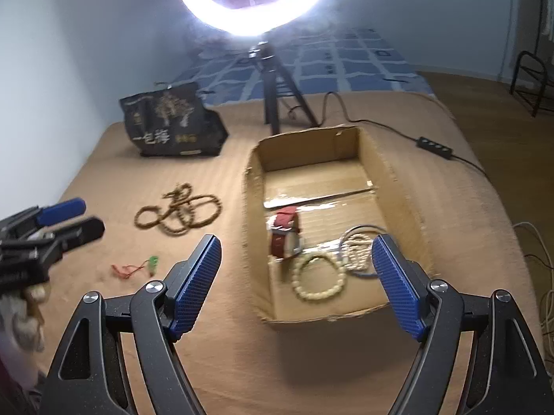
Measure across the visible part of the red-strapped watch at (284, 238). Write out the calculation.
True span ≈ 5.4 cm
Endpoints: (283, 208), (286, 258)
Span in pixels = sqrt((286 - 283)^2 + (258 - 208)^2) = 50 px
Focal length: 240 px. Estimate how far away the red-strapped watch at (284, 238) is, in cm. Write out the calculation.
Distance from the camera = focal length * true span / span in pixels = 240 * 5.4 / 50 = 25.9 cm
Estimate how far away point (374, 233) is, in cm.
28.5
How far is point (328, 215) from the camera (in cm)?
31.6
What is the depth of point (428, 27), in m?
1.25
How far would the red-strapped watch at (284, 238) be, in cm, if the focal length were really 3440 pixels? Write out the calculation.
Distance from the camera = focal length * true span / span in pixels = 3440 * 5.4 / 50 = 371.5 cm
